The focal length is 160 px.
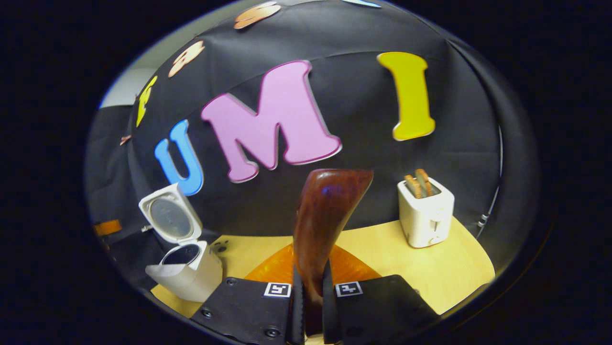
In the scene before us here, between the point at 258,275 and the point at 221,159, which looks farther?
the point at 221,159

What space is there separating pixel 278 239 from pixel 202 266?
37.5 cm

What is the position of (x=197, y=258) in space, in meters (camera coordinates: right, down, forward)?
(-0.335, 0.280, 0.307)

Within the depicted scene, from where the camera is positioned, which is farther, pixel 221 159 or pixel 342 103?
pixel 221 159

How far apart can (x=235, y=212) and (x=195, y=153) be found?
300mm

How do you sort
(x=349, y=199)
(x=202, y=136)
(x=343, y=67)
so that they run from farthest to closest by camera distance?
(x=202, y=136) > (x=343, y=67) > (x=349, y=199)

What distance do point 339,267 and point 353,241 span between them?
1.471 ft

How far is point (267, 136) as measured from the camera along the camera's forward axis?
14.73 inches

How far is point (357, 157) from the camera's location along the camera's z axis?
40.0 centimetres

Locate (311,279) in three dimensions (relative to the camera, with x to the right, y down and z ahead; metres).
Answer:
(0.002, 0.075, 0.079)

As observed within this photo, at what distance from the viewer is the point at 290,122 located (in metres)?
0.354

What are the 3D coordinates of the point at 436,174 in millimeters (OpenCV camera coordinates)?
(445, -11, 391)

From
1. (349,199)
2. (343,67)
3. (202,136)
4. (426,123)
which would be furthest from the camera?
(202,136)

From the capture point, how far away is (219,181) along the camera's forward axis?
1.534 ft

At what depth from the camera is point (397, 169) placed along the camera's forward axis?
41.4cm

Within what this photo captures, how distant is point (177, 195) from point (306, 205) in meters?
0.514

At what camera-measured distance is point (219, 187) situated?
1.581 ft

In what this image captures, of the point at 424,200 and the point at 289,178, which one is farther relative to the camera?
the point at 289,178

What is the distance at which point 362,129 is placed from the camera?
0.356 metres

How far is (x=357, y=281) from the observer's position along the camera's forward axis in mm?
71

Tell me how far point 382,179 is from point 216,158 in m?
0.528

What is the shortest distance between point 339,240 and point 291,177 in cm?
31.4

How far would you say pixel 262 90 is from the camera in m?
0.319
